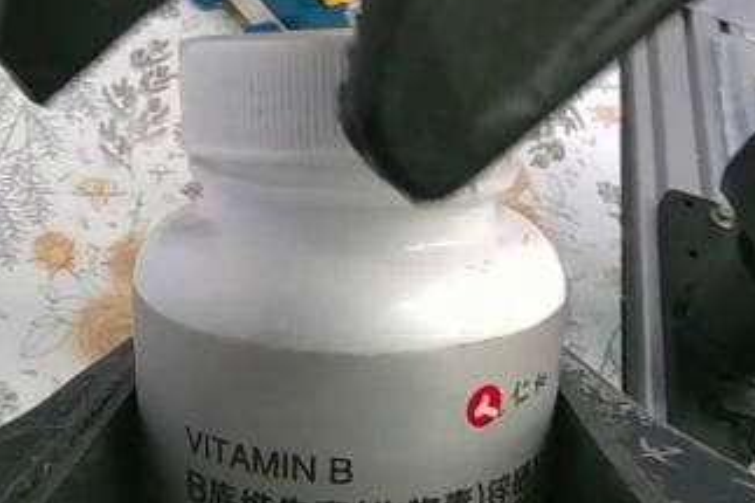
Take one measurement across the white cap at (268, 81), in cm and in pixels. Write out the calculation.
Physical span: about 1.2 cm
Edge pixels: (268, 33), (268, 157)
Span in pixels = 157 - 33 = 124 px
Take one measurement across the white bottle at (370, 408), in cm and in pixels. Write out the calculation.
Physical span: about 4.4 cm
Edge pixels: (141, 408), (550, 408)
Span in pixels = 550 - 141 = 409 px
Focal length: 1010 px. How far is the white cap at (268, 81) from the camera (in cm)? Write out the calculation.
Distance from the camera = focal length * physical span / span in pixels = 1010 * 1.2 / 124 = 9.8 cm
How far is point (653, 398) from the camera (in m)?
0.493
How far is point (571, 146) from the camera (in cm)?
61.2
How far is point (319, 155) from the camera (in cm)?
9.6
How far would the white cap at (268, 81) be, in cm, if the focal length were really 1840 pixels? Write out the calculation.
Distance from the camera = focal length * physical span / span in pixels = 1840 * 1.2 / 124 = 17.8 cm
